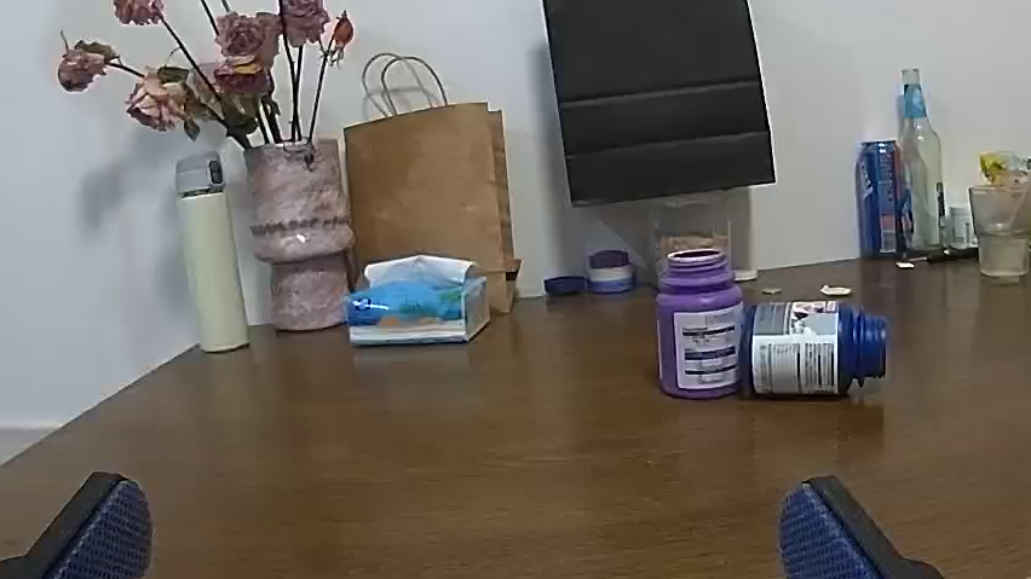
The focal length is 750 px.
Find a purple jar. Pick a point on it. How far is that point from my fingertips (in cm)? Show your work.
Where the fingertips would meet: at (459, 456), depth ≈ 13.1 cm
Purple jar: at (698, 304), depth ≈ 48.9 cm
Ahead = object depth − fingertip depth = 48.9 − 13.1 = 35.8 cm
Right of the fingertips ≈ 16.1 cm
Down from the fingertips ≈ -0.6 cm
Total distance = √(ahead² + right² + down²) = √(35.8² + 16.1² + (-0.6)²) = 39.3 cm
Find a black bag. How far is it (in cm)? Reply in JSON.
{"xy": [651, 41], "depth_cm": 83.9}
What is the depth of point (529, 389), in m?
0.579
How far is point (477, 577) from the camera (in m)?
0.310
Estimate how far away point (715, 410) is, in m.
0.472
